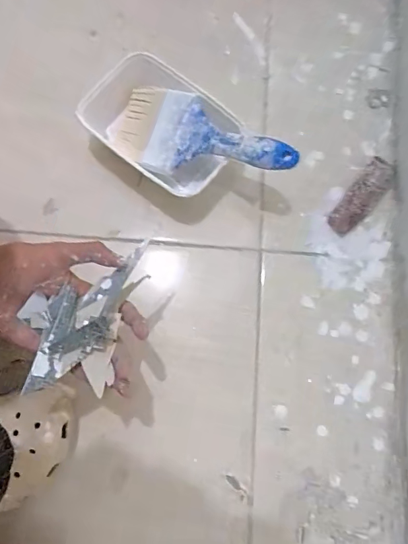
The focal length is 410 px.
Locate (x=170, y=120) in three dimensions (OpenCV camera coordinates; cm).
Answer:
(-3.9, -17.7, 48.2)

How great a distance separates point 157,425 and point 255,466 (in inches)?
4.44

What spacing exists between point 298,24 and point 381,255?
337 millimetres

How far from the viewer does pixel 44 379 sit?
34.4cm

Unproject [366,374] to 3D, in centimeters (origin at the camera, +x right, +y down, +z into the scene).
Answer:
(18.3, 11.5, 46.7)

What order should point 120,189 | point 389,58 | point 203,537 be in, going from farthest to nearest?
point 389,58, point 120,189, point 203,537

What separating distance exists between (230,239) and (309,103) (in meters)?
0.215

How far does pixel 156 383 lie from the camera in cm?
45.3

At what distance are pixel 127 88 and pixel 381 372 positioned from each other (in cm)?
44.9

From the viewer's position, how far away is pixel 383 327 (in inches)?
18.87

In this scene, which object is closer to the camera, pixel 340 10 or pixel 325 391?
pixel 325 391

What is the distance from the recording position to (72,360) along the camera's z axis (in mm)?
344

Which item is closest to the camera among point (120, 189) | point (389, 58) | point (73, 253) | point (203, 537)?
point (73, 253)

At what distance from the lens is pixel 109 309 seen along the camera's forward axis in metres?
0.354

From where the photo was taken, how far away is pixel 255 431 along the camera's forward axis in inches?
17.63

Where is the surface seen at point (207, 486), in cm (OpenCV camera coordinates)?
(0.4, 22.2, 42.9)

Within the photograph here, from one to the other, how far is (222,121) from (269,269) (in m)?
0.178

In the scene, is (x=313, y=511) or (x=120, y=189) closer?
(x=313, y=511)

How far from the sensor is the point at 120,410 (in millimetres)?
446

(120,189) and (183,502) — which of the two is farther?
(120,189)

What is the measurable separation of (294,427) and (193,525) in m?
0.144

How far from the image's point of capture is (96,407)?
44.6 centimetres

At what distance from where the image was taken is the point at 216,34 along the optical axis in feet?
1.825
